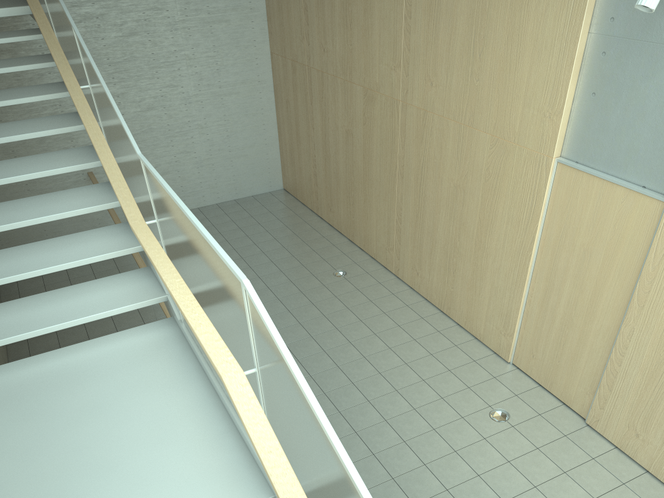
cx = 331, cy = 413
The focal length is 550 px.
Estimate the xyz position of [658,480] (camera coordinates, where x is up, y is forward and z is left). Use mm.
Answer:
(-549, 4522, -2680)

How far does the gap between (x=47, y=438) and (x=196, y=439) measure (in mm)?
793

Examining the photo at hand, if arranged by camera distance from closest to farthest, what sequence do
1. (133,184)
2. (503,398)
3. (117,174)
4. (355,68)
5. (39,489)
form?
(39,489) → (117,174) → (133,184) → (503,398) → (355,68)

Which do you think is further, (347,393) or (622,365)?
(347,393)

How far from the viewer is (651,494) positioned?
4.42 metres

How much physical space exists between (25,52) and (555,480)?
813 cm

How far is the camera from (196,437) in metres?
2.84

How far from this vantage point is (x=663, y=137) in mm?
3641

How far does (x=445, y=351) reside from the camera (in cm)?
595

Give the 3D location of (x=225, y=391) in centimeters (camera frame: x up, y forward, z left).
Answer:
(12, 294, 57)

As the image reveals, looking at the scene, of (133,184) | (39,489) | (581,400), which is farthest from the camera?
(581,400)

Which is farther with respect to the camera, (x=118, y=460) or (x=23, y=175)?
(x=23, y=175)

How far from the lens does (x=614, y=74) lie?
3793 mm

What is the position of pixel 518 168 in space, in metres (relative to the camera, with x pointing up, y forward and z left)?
(2.11, 4.74, -1.60)

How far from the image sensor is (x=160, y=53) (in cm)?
771

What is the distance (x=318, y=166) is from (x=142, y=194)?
218 inches

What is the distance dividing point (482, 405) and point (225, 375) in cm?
382

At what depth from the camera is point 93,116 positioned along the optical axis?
11.2ft

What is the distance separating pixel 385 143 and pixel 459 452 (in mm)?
3851

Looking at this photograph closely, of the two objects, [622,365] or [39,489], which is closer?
[39,489]

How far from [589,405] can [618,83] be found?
2519 mm

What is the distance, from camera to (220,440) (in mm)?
2813

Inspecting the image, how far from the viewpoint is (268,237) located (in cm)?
827
